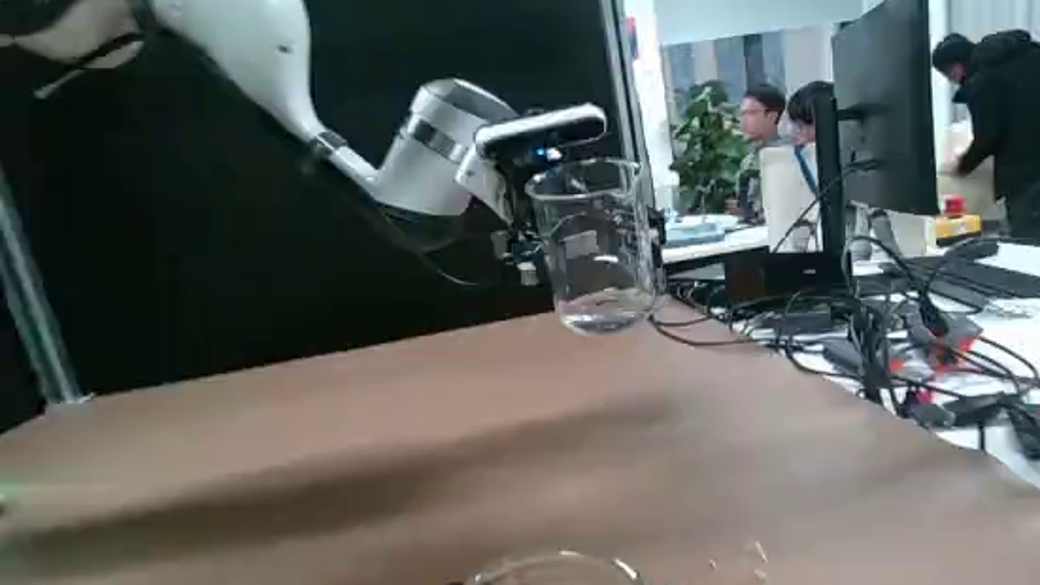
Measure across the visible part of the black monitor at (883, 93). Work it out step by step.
Physical span ~ 31.3 cm
Endpoints: (879, 4), (889, 210)
Span in the image = sqrt((889 - 879)**2 + (210 - 4)**2) = 206 px
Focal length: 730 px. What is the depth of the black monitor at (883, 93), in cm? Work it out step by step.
Distance = focal length * physical span / span in the image = 730 * 31.3 / 206 = 110.9 cm
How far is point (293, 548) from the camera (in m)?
0.61
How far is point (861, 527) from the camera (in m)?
0.50
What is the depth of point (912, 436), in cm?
63.9
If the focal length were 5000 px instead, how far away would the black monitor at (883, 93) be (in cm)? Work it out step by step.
Distance = focal length * physical span / span in the image = 5000 * 31.3 / 206 = 759.7 cm
